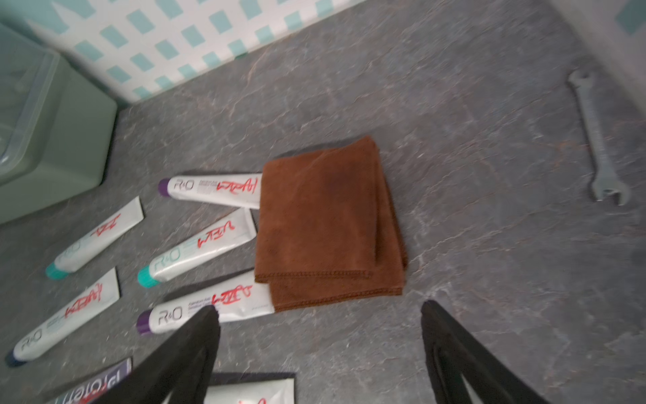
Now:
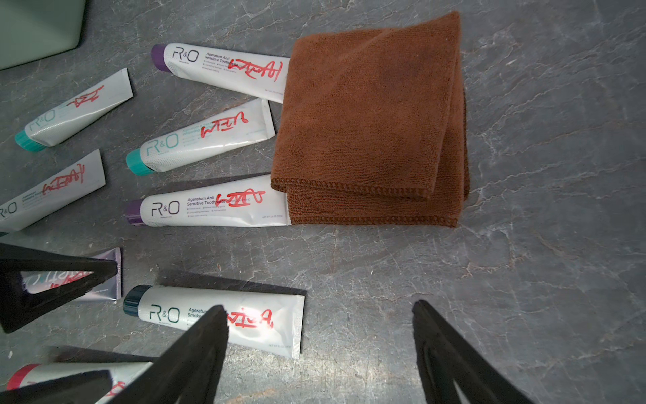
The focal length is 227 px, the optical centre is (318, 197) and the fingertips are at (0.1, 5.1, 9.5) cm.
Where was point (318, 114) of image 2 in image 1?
[285, 218]
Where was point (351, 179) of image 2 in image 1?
[315, 267]
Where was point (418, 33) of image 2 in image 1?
[345, 153]
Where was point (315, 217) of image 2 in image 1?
[292, 303]
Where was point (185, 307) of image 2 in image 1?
out of view
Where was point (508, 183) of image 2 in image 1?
[439, 248]
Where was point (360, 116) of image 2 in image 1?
[316, 215]
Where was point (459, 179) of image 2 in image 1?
[396, 255]
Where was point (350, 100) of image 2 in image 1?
[307, 204]
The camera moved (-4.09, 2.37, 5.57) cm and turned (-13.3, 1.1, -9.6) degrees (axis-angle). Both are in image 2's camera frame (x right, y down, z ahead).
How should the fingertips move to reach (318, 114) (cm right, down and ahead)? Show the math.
Match in image 1: (285, 218)
Lens distortion: small, but non-square pixels can throw off triangulation
Depth by eye: about 20.1 cm
Right of the camera: about 0.0 cm
Down from the camera: about -6.9 cm
Offset = (right, down, depth) - fingertips = (0.0, -6.9, 20.1) - (0.1, 5.1, 9.5) = (-0.1, -12.0, 10.6) cm
If I closed now, would that point be between the fingertips? no
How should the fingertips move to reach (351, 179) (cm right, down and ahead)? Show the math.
Match in image 1: (315, 267)
Lens distortion: small
Corrected for the turn = (315, 267) rotated by (13.3, -1.1, 9.6) degrees = (304, 211)
Disparity in x = 304 - 351 = -47 px
Pixels from centre = 304 - 318 = -14 px
Depth = (focal length * move right - pixels from centre * move ahead) / disparity = (227 * (-4.09) - (-14) * 5.57) / (-47) = (-928.43 - (-77.98)) / (-47) = -850.45 / (-47) = 18.1 cm
Right of the camera: about 2.7 cm
Down from the camera: about -1.3 cm
Offset = (right, down, depth) - fingertips = (2.7, -1.3, 18.1) - (0.1, 5.1, 9.5) = (2.6, -6.4, 8.6) cm
If I closed now, would that point be between the fingertips? no
